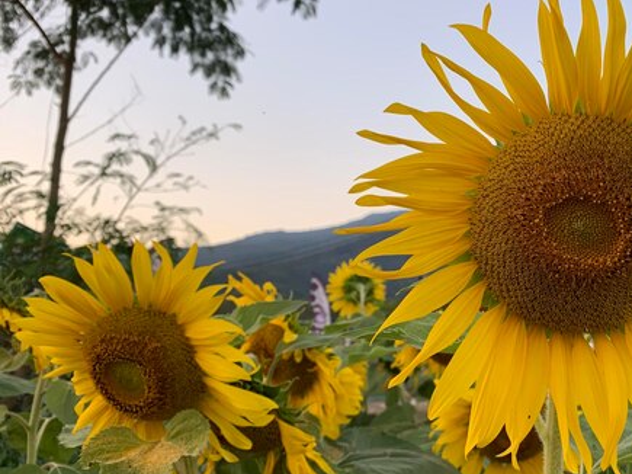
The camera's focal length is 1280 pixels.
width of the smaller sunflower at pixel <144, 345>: 19.0 cm
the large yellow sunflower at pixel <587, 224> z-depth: 74.7 cm
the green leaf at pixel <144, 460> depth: 79.5 cm
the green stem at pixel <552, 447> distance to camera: 74.0 cm
